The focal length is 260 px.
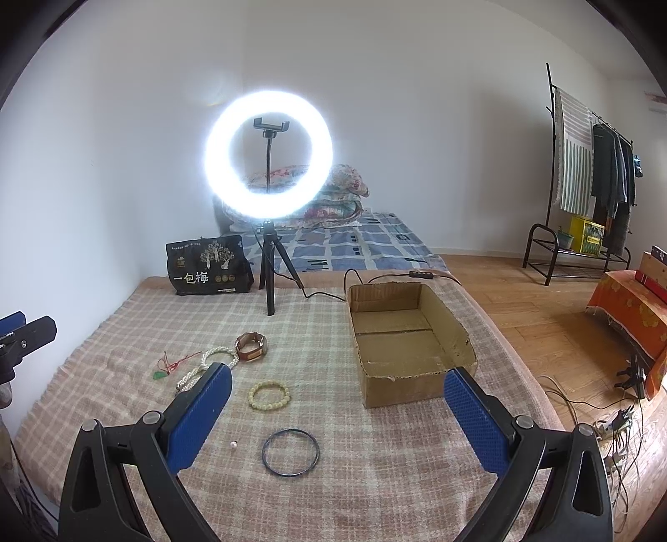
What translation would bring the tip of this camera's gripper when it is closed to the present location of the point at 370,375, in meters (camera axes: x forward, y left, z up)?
(0.243, -0.052, -0.093)

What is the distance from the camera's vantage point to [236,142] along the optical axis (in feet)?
4.509

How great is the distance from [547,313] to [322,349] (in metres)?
1.352

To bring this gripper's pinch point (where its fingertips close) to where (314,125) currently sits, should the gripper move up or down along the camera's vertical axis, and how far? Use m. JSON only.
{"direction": "up", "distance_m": 0.345}

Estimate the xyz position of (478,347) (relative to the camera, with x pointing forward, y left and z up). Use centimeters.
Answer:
(41.1, -26.2, -10.5)

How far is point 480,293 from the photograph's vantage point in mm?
1290

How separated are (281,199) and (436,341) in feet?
1.345

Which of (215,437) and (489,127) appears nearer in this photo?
(215,437)

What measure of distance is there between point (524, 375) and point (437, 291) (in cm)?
32.3

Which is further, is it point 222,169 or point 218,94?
point 218,94

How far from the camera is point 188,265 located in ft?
1.971

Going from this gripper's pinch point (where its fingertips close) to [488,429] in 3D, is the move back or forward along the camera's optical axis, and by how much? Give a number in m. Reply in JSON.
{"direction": "back", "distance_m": 0.066}

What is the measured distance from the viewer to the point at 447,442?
260 millimetres

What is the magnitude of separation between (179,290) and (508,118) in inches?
90.50

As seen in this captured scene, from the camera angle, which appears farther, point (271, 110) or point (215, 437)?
point (271, 110)

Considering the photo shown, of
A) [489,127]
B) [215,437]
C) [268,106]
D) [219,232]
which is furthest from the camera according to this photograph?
[489,127]

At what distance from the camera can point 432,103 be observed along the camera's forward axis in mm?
1336

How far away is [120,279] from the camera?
0.566 metres

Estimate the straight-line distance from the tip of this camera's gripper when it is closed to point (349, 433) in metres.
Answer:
0.216

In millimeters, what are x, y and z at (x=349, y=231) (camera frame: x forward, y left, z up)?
(1203, -68, 276)

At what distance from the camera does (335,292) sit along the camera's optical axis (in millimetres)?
624

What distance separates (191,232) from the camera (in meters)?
0.990

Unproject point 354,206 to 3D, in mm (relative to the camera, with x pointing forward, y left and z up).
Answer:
(1254, -94, 420)

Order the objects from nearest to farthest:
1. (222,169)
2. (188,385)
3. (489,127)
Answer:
1. (188,385)
2. (222,169)
3. (489,127)

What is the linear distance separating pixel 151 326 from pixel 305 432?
44.9cm

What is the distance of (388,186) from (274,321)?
144.9cm

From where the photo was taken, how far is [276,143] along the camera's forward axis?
4.925 feet
